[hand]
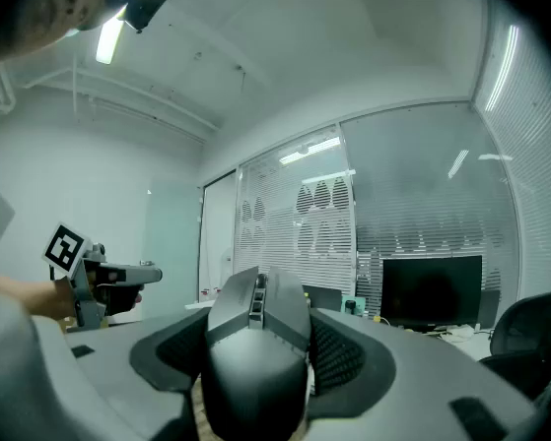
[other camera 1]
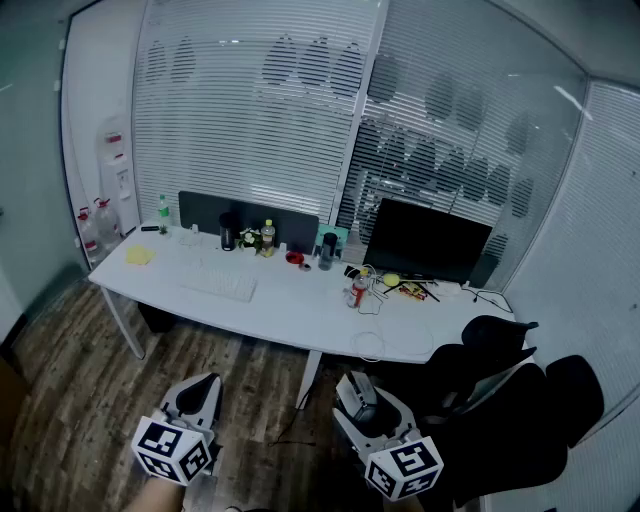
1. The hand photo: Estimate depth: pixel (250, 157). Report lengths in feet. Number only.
6.1
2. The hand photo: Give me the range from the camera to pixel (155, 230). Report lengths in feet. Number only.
5.9
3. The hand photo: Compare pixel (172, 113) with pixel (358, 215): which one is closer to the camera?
pixel (358, 215)
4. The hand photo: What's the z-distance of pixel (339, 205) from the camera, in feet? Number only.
3.9
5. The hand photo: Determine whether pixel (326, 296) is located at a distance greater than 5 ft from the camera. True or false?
False
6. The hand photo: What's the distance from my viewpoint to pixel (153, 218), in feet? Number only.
6.0
